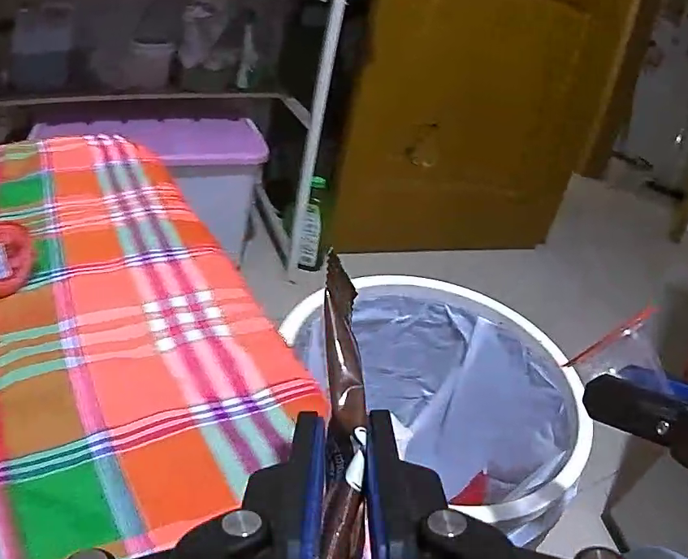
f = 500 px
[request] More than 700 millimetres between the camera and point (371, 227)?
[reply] Yes.
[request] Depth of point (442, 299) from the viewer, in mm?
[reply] 452 millimetres.
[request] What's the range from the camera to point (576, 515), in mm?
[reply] 792 millimetres.
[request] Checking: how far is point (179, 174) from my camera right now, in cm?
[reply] 97.7 centimetres.
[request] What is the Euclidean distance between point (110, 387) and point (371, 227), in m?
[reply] 1.153 metres.
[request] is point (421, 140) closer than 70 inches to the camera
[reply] Yes.
